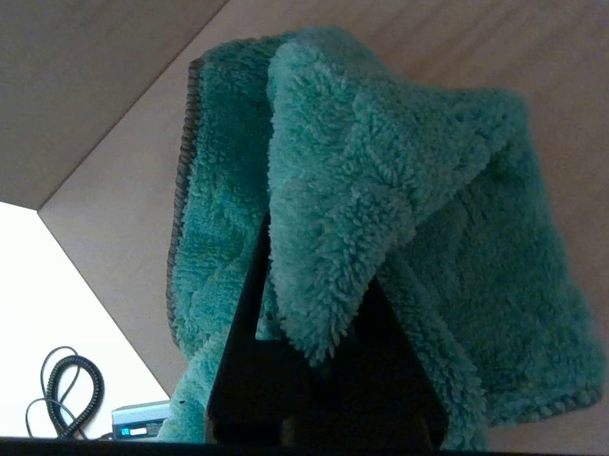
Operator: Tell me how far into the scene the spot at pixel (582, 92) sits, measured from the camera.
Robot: ~151 millimetres
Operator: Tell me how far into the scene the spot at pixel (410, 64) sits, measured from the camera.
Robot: ~165 millimetres
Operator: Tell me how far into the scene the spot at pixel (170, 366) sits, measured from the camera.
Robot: ~175 millimetres
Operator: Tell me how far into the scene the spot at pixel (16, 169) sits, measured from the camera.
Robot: ~171 millimetres
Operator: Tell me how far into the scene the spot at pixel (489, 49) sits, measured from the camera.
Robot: ~159 millimetres
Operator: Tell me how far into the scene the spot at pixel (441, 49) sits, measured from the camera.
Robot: ~163 millimetres
